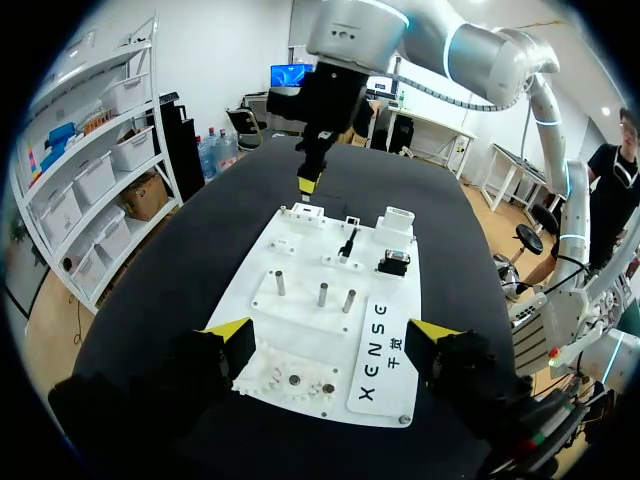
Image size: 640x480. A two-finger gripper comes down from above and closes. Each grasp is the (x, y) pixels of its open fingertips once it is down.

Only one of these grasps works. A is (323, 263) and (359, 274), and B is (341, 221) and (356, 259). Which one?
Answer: B

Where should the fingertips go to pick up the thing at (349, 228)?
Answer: [[338, 227], [365, 235]]

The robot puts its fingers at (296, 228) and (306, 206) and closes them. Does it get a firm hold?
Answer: Yes

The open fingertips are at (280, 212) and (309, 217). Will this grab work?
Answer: No

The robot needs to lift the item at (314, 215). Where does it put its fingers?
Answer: [[288, 214], [326, 218]]

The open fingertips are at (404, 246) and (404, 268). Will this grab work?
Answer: No

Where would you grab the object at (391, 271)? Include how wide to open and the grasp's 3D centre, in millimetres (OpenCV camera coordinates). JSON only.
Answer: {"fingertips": [[365, 263], [417, 276]], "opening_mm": 78, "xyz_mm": [86, 35, 280]}

